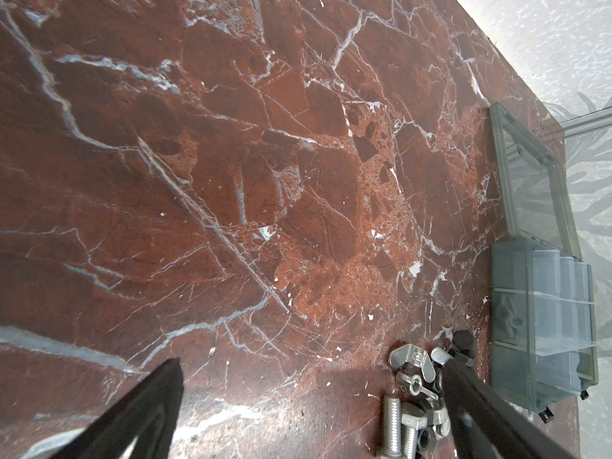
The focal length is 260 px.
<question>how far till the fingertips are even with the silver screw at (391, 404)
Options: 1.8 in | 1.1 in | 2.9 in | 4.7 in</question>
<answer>2.9 in</answer>
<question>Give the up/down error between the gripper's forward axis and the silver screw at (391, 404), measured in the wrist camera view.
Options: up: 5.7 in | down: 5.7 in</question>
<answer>down: 5.7 in</answer>
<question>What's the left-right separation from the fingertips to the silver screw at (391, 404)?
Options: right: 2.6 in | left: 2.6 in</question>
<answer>right: 2.6 in</answer>
